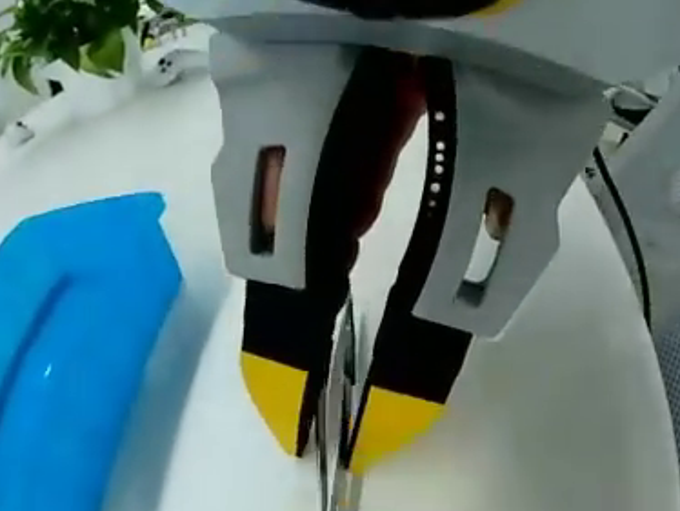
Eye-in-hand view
Question: which is deeper pixel (560, 431) or pixel (237, 228)
[A] pixel (237, 228)
[B] pixel (560, 431)
Answer: [B] pixel (560, 431)

Question: How far away from the viewer does pixel (122, 73) sit?
[A] 651 mm
[B] 458 mm
Answer: [B] 458 mm

Question: Tell which is farther away: pixel (400, 242) or pixel (217, 70).
[A] pixel (400, 242)
[B] pixel (217, 70)
Answer: [A] pixel (400, 242)

Question: Pixel (306, 197) is how far from the camera?
[A] 82 mm
[B] 173 mm
Answer: [A] 82 mm

Question: what is distance of pixel (182, 180) to the camera
[A] 182 mm
[B] 278 mm
Answer: [B] 278 mm

